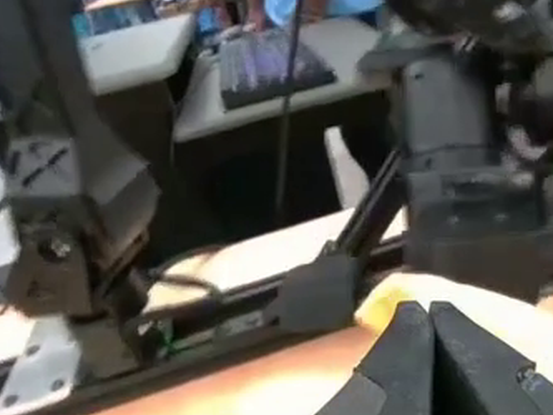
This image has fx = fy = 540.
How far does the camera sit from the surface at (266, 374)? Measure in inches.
Maybe 14.5 in.
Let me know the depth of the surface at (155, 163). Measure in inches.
I'd estimate 29.5 in.
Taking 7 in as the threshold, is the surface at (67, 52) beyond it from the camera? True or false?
True
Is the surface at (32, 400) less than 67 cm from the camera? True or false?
True
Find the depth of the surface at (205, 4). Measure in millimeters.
Somewhere near 3002 mm.
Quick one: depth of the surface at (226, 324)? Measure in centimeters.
Depth: 39.4 cm.
